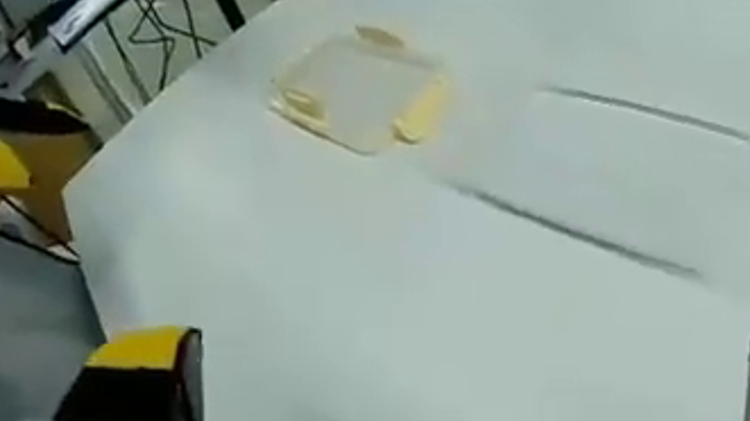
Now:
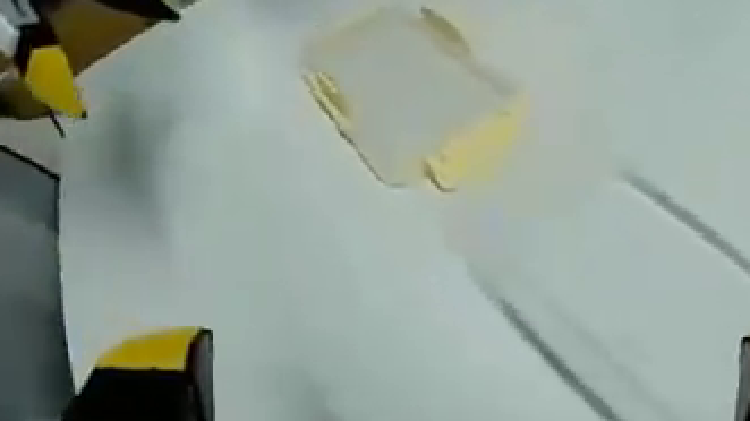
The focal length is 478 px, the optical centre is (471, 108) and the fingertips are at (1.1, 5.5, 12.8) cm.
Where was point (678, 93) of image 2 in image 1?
[578, 26]
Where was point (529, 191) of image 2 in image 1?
[478, 121]
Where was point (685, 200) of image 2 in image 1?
[605, 91]
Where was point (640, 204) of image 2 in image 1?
[569, 103]
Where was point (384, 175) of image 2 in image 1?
[360, 149]
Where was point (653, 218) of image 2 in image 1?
[584, 108]
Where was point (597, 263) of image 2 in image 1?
[549, 149]
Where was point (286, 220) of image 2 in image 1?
[291, 203]
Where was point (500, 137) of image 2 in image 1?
[443, 96]
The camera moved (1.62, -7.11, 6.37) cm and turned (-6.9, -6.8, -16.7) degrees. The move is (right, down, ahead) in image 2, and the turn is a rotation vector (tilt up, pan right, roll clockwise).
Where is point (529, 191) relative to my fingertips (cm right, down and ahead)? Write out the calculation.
Match in image 1: (478, 121)
Lens distortion: small
Without the rotation = (478, 121) rotated by (6.9, 6.8, 16.7) degrees = (539, 74)
Disparity in y = 74 − 191 = -117 px
Pixels from centre = 74 − 108 = -34 px
Depth = (focal length × move down − pixels from centre × move ahead) ÷ disparity = (478 × (-7.11) − (-34) × 6.37) ÷ (-117) = (-3398.58 − (-216.58)) ÷ (-117) = -3182 ÷ (-117) = 27.2 cm
Right of the camera = (x − centre x) × depth ÷ focal length = (529 − 471) × 27.2 ÷ 478 = 3.3 cm
Down from the camera = (y − centre y) × depth ÷ focal length = (191 − 108) × 27.2 ÷ 478 = 4.7 cm
From the fingertips = (right, down, depth) − fingertips = (3.3, 4.7, 27.2) − (1.1, 5.5, 12.8) = (2.2, -0.8, 14.4) cm
Between the fingers? no
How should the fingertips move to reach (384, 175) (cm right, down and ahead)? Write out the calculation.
Match in image 1: (360, 149)
Lens distortion: small
Without the rotation = (360, 149) rotated by (6.9, 6.8, 16.7) degrees = (419, 67)
Disparity in y = 67 − 175 = -108 px
Pixels from centre = 67 − 108 = -41 px
Depth = (focal length × move down − pixels from centre × move ahead) ÷ disparity = (478 × (-7.11) − (-41) × 6.37) ÷ (-108) = (-3398.58 − (-261.17)) ÷ (-108) = -3137.41 ÷ (-108) = 29.1 cm
Right of the camera = (x − centre x) × depth ÷ focal length = (384 − 471) × 29.1 ÷ 478 = -5.3 cm
Down from the camera = (y − centre y) × depth ÷ focal length = (175 − 108) × 29.1 ÷ 478 = 4.1 cm
From the fingertips = (right, down, depth) − fingertips = (-5.3, 4.1, 29.1) − (1.1, 5.5, 12.8) = (-6.4, -1.4, 16.3) cm
Between the fingers? no
